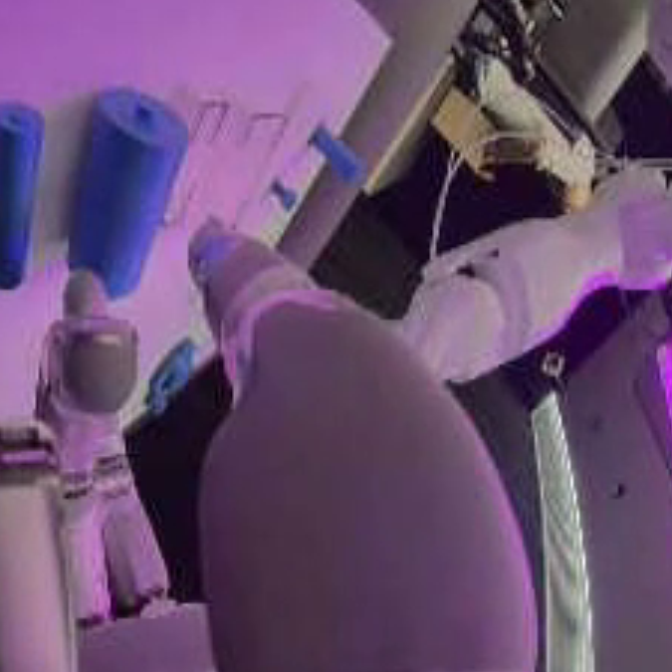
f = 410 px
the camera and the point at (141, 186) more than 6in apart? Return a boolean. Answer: False
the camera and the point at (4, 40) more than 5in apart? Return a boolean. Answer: False
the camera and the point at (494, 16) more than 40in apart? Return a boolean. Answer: False
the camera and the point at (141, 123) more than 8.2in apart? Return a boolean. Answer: False
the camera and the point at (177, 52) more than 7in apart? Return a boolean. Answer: False
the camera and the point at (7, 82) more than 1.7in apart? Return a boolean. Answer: True
